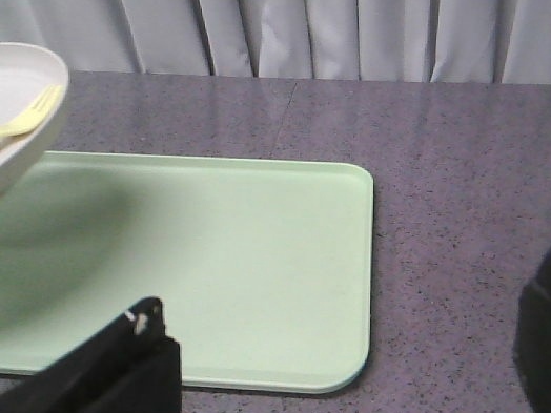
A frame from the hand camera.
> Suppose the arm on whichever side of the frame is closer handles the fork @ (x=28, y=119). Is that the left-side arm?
Yes.
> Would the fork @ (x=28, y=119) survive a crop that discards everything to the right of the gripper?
Yes.
